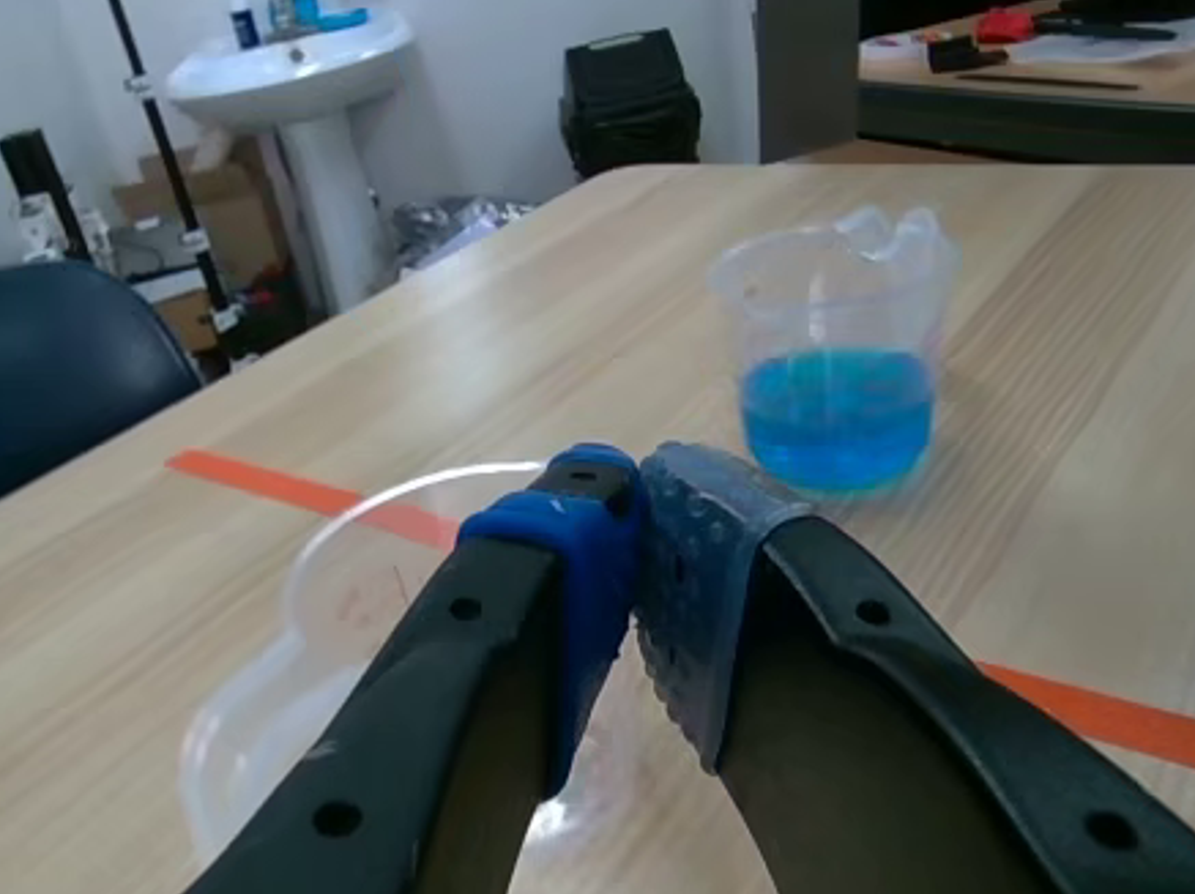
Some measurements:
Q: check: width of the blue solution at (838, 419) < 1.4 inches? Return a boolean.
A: false
